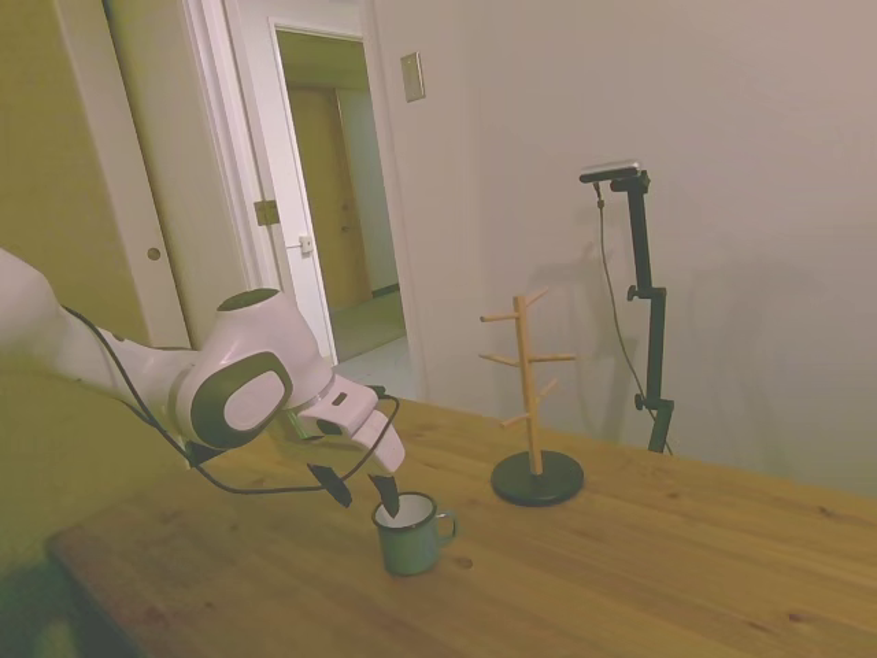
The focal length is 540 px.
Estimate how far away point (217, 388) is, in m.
0.527
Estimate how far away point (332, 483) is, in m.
0.750
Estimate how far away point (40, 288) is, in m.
0.420
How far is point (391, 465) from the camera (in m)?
0.639
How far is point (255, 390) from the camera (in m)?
0.548
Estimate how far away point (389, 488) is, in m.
0.706
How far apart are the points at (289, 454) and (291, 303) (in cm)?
24.3
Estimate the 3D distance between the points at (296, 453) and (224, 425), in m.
0.210
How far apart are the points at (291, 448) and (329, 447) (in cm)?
8.1
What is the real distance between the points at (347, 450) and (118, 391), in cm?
25.8
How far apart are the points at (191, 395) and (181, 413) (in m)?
0.025
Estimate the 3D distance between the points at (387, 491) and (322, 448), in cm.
10.1
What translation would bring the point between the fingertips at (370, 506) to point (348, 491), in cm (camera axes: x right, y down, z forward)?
-3.4, -1.5, 2.0
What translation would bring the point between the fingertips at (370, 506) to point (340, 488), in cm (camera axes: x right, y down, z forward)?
-4.4, -2.3, 0.7
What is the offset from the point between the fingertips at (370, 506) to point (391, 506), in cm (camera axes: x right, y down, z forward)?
3.3, -1.4, -4.2
